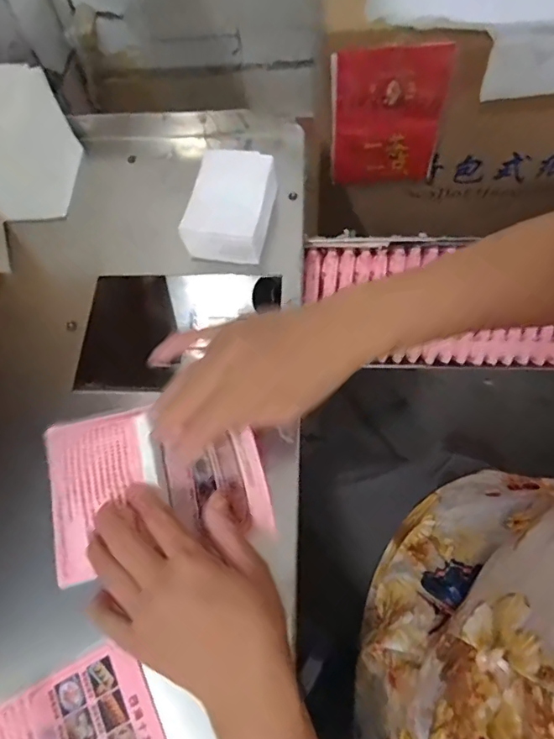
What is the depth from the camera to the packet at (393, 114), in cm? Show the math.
Opposite edges: (393, 45), (393, 180)
Actual span across the line of sight ~ 15.9 cm
Apparent span = 180 - 45 = 135 px
Focal length ~ 490 px
Depth = focal length * actual span / apparent span = 490 * 15.9 / 135 = 57.7 cm
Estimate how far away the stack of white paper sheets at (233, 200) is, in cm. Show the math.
Opposite edges: (227, 149), (227, 263)
Actual span across the line of sight ~ 10.7 cm
Apparent span = 263 - 149 = 114 px
Depth = focal length * actual span / apparent span = 490 * 10.7 / 114 = 46.0 cm
